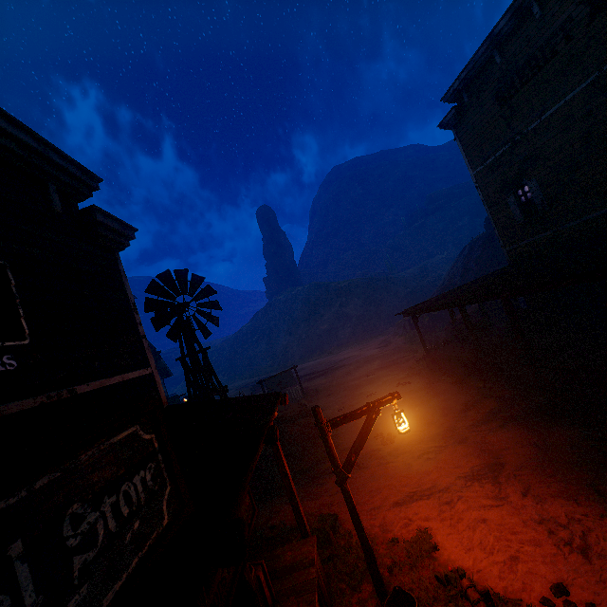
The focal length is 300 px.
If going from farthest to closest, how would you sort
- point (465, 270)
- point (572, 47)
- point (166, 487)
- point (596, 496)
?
point (465, 270), point (572, 47), point (596, 496), point (166, 487)

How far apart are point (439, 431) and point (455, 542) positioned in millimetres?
4778

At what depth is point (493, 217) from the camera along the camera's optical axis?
14547mm

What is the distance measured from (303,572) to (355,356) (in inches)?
1140

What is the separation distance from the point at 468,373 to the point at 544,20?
13263mm

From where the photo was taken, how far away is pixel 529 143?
1189cm

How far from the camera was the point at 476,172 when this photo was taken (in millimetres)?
14586

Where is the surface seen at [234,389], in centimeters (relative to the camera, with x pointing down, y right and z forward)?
(1237, -991, 4375)

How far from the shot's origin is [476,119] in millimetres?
13695

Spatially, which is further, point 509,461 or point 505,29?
point 505,29

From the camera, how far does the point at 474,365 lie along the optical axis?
13344 millimetres

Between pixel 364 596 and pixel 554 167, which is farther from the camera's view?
pixel 554 167

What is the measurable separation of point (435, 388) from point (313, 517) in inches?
354

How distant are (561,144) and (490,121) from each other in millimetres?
3285

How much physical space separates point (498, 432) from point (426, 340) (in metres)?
17.2

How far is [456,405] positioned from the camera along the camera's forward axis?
38.2ft

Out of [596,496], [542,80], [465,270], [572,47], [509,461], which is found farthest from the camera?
[465,270]

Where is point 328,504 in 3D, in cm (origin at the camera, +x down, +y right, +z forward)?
(550, 69, 833)

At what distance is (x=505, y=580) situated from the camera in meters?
4.75

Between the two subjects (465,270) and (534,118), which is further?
(465,270)

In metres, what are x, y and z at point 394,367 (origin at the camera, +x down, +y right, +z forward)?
(4.52, 6.39, 21.41)

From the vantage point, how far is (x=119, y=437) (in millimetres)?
1777

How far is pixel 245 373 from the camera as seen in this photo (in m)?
61.0
